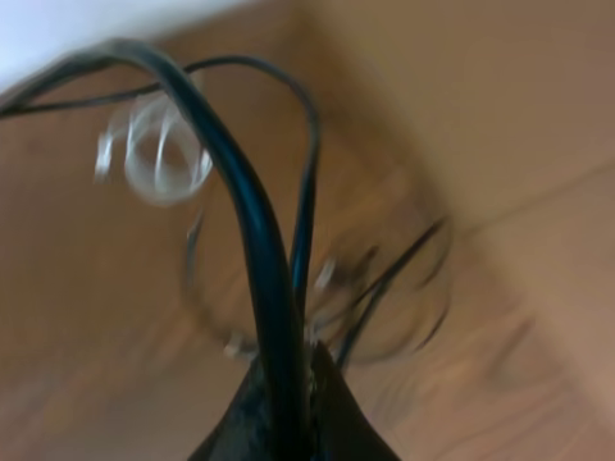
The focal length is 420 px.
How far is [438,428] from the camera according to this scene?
0.444 meters

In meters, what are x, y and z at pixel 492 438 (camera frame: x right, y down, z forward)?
(0.197, 0.222, 0.452)

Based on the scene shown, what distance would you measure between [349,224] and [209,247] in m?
0.161

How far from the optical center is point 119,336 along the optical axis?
407mm

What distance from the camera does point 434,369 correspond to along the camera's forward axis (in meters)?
0.460

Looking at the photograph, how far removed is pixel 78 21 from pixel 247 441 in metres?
0.508

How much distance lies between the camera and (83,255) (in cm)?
41.9

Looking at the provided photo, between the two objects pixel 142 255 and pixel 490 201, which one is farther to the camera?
pixel 490 201

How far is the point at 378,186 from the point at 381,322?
160mm

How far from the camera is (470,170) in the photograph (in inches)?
18.74

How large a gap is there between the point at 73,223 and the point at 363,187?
32.5 centimetres

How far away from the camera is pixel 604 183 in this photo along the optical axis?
34.6 cm

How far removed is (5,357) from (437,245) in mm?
470

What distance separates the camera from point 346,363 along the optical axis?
0.443 meters

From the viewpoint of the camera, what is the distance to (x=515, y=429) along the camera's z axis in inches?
18.10

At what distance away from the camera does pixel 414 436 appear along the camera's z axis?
1.435ft

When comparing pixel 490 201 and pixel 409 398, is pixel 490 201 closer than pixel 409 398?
No

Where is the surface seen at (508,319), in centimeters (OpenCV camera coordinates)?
(23.1, 10.3, 49.2)

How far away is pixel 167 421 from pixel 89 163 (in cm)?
28.5

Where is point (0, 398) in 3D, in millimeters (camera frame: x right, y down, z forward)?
(-288, 158, 372)

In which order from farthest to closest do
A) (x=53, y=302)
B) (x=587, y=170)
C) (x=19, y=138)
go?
(x=19, y=138), (x=53, y=302), (x=587, y=170)

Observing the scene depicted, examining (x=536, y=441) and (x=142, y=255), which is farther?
(x=536, y=441)

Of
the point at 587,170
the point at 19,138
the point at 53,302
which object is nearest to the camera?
the point at 587,170
